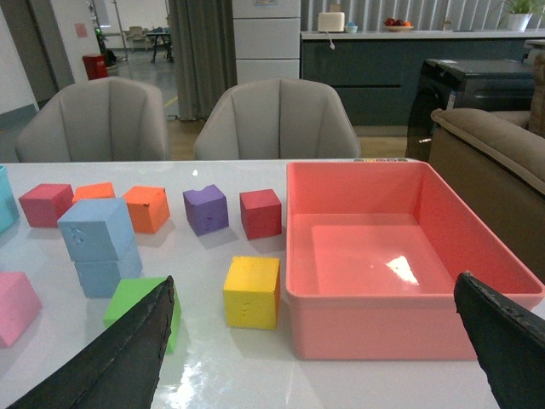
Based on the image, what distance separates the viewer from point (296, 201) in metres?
0.629

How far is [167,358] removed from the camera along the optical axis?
0.381 metres

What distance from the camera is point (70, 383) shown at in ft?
0.207

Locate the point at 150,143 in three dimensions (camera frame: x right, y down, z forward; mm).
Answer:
(-366, -194, 1007)

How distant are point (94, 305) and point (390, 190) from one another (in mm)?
504

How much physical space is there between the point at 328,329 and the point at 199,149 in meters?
0.742

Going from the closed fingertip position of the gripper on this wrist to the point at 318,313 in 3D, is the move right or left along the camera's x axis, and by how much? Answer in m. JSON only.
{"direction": "right", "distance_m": 0.036}

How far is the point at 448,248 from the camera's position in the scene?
1.619 ft

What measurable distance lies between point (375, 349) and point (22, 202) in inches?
24.51

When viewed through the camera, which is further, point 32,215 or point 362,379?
point 32,215

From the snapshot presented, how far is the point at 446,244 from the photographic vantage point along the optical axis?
0.499 m

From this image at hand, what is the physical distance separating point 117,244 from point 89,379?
404 millimetres

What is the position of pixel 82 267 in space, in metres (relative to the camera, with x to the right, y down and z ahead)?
(-0.245, 0.075, 0.432)

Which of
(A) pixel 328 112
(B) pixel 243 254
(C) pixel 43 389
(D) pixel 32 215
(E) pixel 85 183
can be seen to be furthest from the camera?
(A) pixel 328 112

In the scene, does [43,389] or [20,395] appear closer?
[43,389]

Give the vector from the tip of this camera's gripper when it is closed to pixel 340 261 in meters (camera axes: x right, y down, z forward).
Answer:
(0.095, 0.058, 0.419)

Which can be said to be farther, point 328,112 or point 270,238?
point 328,112

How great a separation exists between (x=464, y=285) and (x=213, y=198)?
500 mm

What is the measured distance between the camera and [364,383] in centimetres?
35.2

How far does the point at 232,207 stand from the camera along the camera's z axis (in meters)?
0.669

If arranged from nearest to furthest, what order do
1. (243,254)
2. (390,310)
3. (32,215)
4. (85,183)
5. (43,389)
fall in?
1. (43,389)
2. (390,310)
3. (243,254)
4. (32,215)
5. (85,183)

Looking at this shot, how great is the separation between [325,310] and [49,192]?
546 mm

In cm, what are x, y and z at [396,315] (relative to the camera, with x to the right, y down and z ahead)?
(11.9, 10.4, 32.7)

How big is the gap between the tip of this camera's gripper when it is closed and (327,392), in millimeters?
299

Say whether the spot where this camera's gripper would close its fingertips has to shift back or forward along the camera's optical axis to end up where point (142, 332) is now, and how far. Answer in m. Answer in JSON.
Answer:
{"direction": "back", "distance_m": 0.021}

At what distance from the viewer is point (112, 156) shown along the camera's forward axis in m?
1.091

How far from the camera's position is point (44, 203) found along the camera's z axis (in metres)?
0.590
